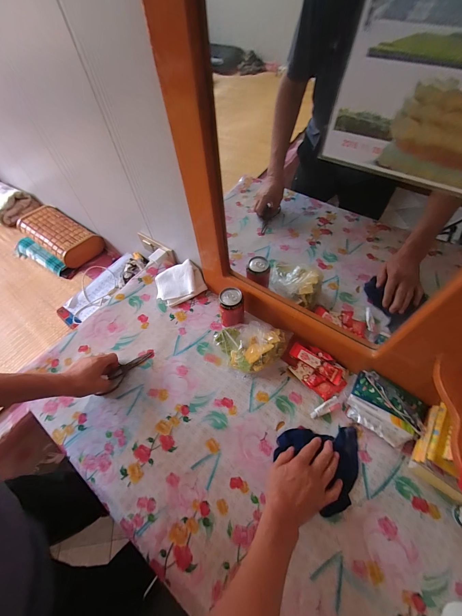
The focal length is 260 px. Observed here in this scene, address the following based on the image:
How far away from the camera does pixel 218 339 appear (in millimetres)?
624

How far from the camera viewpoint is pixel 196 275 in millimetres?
749

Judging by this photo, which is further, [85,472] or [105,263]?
[105,263]

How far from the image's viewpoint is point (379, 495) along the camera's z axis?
49.5 cm

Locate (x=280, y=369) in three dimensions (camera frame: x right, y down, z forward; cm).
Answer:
(11.7, 14.7, 61.2)

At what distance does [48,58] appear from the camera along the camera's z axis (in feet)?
1.88

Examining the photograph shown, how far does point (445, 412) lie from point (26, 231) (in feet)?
5.00

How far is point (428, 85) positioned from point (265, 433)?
1.879 ft

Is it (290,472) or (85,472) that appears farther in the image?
(85,472)

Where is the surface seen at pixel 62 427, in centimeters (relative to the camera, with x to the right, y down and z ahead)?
(-37.4, 26.6, 57.2)

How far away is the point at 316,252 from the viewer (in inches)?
31.98

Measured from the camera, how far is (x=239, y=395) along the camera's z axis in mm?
598

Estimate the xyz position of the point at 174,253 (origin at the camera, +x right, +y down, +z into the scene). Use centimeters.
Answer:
(-17.1, -16.6, 78.4)

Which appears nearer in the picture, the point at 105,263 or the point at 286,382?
the point at 286,382

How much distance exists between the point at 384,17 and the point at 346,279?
622 millimetres

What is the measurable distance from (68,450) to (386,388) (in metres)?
0.68

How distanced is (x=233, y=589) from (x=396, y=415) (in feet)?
1.33

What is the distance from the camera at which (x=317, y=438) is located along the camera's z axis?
531 millimetres

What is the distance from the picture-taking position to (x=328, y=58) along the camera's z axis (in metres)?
0.62

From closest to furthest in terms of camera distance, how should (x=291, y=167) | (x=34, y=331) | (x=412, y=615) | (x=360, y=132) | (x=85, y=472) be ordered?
(x=360, y=132) < (x=412, y=615) < (x=85, y=472) < (x=34, y=331) < (x=291, y=167)

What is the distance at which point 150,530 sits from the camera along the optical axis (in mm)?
478

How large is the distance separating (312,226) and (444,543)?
812mm

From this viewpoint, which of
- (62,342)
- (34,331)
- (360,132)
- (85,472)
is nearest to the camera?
(360,132)
